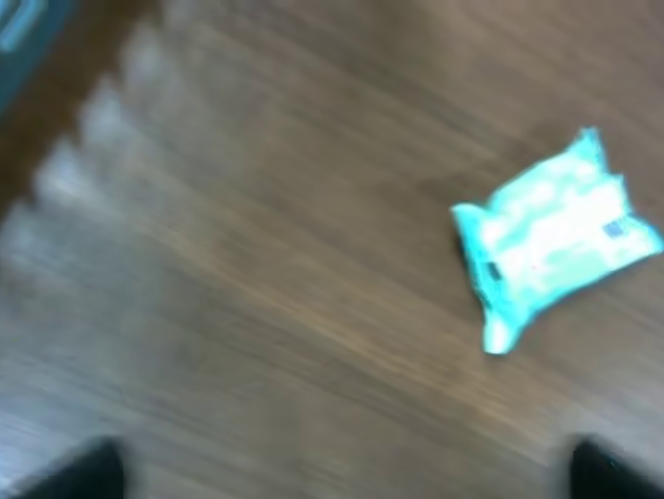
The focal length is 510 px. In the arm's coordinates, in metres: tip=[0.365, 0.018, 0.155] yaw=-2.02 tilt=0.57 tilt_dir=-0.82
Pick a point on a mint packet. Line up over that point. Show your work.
Mint packet: pixel (555, 233)
Spot straight below the gripper: (272, 370)
Error right in the picture ≈ 0.146 m
Error up in the picture ≈ 0.073 m
Picture right, in the arm's axes = (cos(yaw), sin(yaw)) = (cos(-2.02), sin(-2.02)) = (-0.434, -0.901)
Picture up, in the arm's axes = (-sin(yaw), cos(yaw)) = (0.901, -0.434)
Move = error right · picture right + error up · picture up = 0.146 · (-0.434, -0.901) + 0.073 · (0.901, -0.434) = (0.002, -0.163) m
New position = tip + move = (0.365, 0.018) + (0.002, -0.163) = (0.367, -0.145) m
Distance to move = √(0.002² + (-0.163)²) = 0.163 m
Lined up to begin with (within 0.02 m)? 0.163 ≥ 0.02, so no
